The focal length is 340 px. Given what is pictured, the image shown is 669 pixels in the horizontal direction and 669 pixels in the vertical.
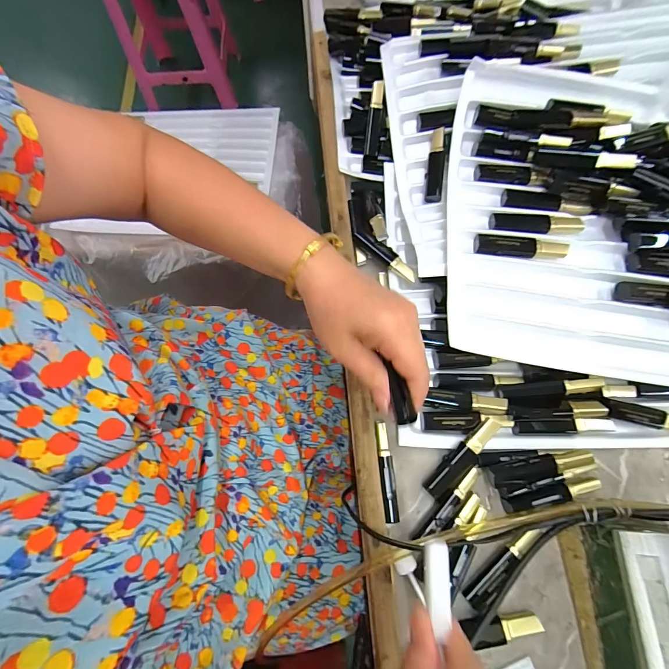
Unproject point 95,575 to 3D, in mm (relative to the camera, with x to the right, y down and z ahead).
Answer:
(-123, 124, 174)

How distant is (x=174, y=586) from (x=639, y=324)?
429mm

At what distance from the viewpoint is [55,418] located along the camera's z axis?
0.528ft

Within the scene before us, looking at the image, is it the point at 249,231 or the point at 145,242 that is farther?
the point at 145,242

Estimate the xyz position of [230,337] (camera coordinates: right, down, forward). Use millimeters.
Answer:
(-116, 4, 376)

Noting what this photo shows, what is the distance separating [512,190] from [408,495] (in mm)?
320

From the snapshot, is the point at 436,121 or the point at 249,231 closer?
the point at 249,231

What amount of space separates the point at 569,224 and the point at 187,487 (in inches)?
15.80

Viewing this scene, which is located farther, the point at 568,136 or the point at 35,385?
the point at 568,136

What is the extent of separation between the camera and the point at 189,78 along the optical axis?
135.7 cm

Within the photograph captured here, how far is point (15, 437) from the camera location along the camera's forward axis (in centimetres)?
15.1

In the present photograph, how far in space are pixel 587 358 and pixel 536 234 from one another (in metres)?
0.123

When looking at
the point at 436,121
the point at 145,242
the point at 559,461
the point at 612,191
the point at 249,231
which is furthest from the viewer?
the point at 145,242

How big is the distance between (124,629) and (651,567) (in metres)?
0.343

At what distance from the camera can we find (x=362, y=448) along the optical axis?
0.983ft

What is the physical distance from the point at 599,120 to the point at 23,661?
0.567m

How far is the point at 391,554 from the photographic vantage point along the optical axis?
26.7 centimetres

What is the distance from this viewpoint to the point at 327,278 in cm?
23.5

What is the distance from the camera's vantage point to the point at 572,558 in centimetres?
28.6

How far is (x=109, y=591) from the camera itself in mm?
174

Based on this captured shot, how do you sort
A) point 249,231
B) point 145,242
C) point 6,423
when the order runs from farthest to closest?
point 145,242 > point 249,231 > point 6,423

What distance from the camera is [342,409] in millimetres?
403

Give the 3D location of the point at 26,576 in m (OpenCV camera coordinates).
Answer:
(-0.131, 0.103, 0.143)
